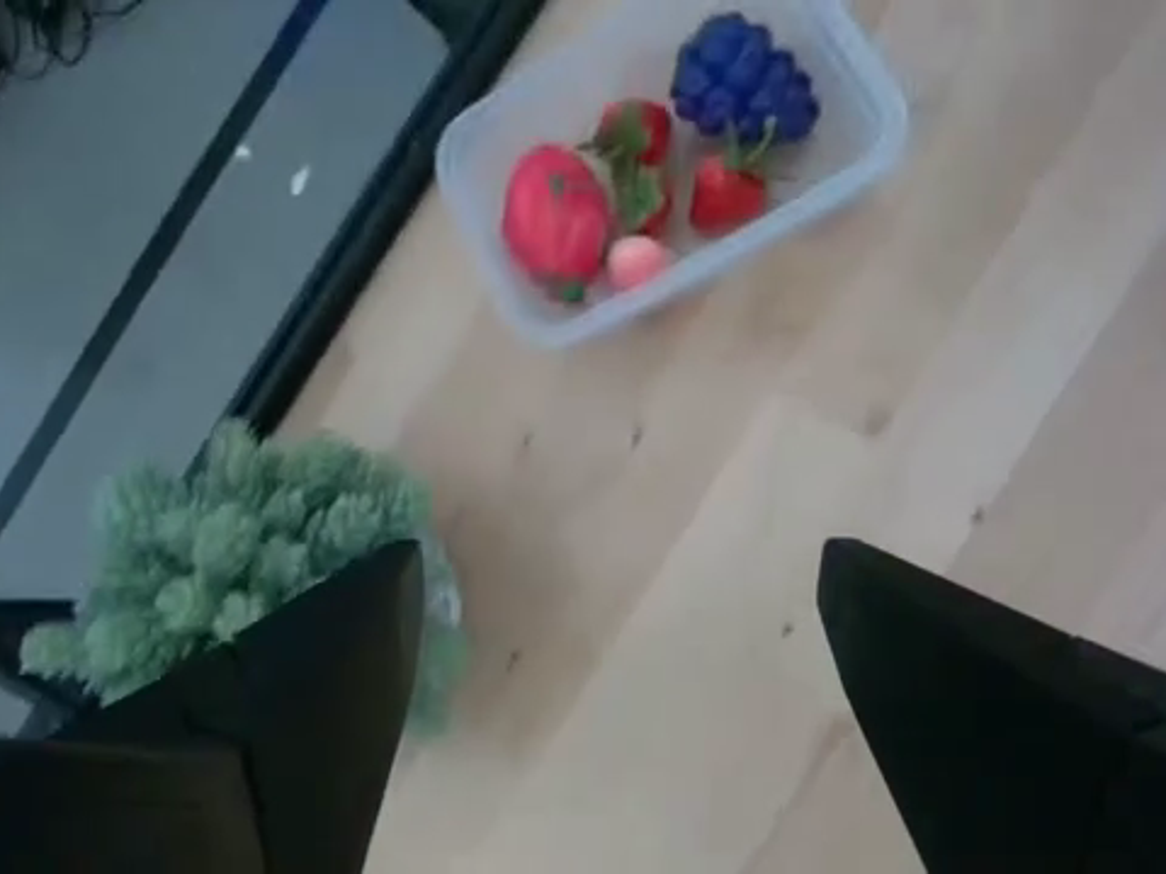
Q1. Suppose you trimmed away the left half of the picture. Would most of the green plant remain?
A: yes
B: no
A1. B: no

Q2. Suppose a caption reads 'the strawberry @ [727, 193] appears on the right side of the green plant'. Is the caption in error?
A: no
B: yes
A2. A: no

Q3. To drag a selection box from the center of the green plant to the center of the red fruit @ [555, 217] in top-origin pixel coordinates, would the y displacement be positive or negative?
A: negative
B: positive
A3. A: negative

